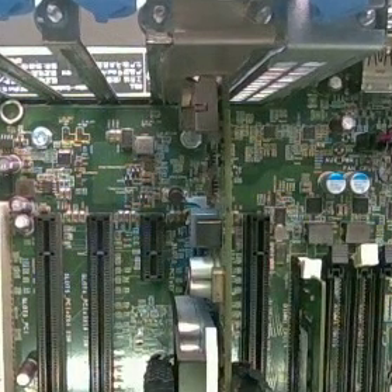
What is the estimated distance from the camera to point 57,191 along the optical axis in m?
0.22

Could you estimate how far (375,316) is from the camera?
22.6 centimetres

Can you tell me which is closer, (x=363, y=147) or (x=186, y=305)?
(x=186, y=305)

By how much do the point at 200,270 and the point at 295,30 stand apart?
0.07 m

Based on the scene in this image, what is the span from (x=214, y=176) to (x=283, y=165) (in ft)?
0.09

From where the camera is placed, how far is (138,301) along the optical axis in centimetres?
22.1

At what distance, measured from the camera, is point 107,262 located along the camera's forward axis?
8.63 inches

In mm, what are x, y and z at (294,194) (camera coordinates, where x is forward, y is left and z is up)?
(223, -39, 0)

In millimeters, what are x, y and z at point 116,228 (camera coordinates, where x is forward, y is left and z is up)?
(219, 32, -13)

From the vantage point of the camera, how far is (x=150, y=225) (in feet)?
0.71

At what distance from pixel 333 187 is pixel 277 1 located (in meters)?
0.12

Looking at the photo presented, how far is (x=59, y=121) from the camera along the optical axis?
21.5 centimetres

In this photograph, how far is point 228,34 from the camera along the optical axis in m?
0.11

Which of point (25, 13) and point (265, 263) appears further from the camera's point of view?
point (265, 263)

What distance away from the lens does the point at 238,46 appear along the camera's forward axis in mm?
111

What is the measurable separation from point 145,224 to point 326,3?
13.2 centimetres

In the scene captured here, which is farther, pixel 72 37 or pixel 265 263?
pixel 265 263
